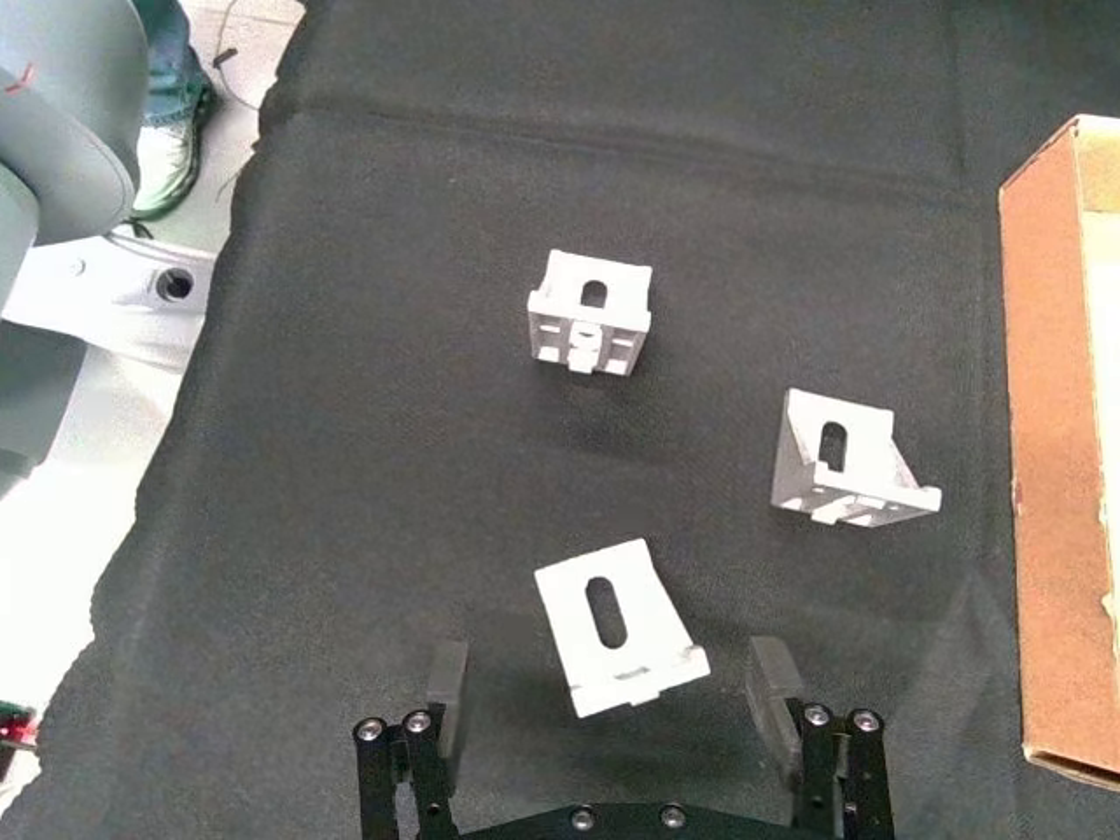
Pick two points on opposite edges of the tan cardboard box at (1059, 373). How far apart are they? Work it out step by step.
True size ≈ 19.9 cm
Edge pixels: (1059, 132), (1059, 770)
Size in pixels = 770 − 132 = 638 px
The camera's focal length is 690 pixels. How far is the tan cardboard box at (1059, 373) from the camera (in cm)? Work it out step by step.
Distance = focal length × true size ÷ size in pixels = 690 × 19.9 ÷ 638 = 21.5 cm
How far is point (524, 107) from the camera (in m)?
0.260
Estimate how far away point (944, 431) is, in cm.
23.2
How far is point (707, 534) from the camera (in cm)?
22.0
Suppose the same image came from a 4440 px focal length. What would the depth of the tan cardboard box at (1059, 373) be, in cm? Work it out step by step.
Distance = focal length × true size ÷ size in pixels = 4440 × 19.9 ÷ 638 = 138.5 cm
